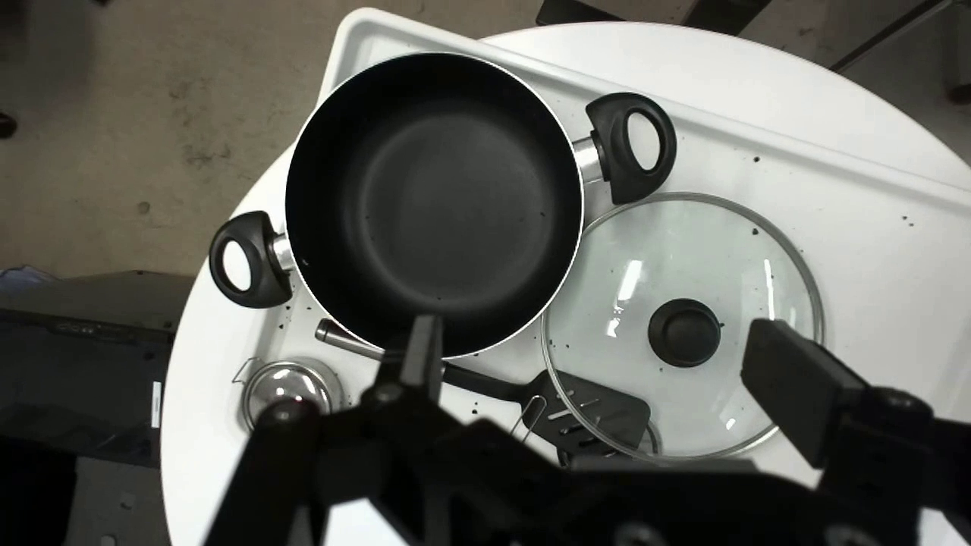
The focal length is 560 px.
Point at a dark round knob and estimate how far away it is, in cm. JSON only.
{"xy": [683, 328], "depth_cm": 48.7}
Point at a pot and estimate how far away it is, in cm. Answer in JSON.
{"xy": [440, 175], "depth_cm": 55.4}
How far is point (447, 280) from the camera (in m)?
0.563
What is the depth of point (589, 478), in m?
0.093
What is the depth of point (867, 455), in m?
0.092
